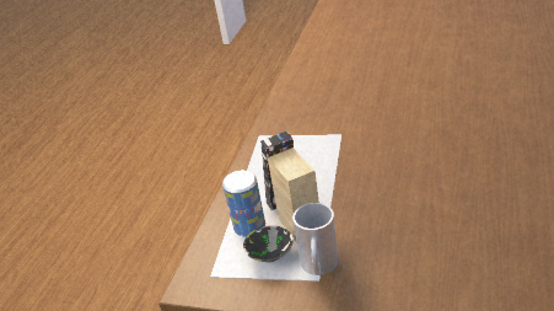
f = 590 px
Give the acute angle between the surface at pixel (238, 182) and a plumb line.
89 degrees

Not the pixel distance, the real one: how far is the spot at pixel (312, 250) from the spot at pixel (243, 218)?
0.19 metres

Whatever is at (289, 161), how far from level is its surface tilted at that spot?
0 degrees

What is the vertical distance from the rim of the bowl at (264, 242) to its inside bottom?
0.03 metres

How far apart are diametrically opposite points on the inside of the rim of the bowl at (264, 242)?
0.09 metres

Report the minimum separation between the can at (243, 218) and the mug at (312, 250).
0.11 metres

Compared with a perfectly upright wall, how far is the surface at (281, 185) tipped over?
1 degree

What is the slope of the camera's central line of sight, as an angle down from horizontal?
35 degrees

